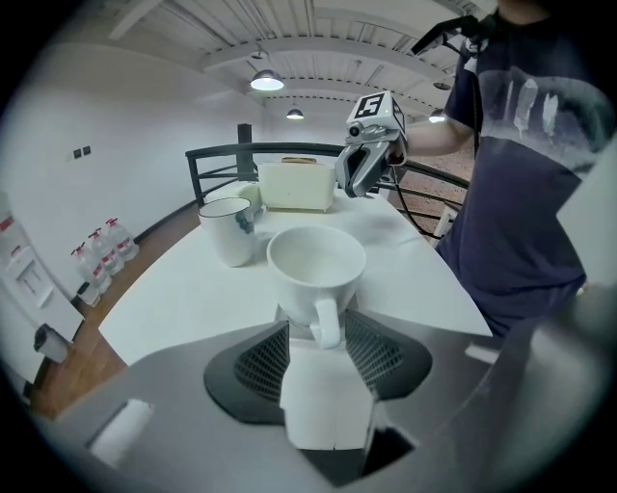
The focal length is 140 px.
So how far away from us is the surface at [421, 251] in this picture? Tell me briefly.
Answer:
Roughly 29.4 cm from the viewpoint.
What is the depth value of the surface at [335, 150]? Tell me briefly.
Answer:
Its depth is about 87.9 cm.
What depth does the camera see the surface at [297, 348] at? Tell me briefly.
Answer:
It's 13.4 cm away.
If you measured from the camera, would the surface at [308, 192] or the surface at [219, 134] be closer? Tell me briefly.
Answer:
That would be the surface at [308, 192].
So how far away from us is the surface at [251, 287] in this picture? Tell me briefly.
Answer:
Looks like 19.6 cm.
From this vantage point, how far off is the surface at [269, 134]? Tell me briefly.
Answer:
The depth is 398.5 cm.
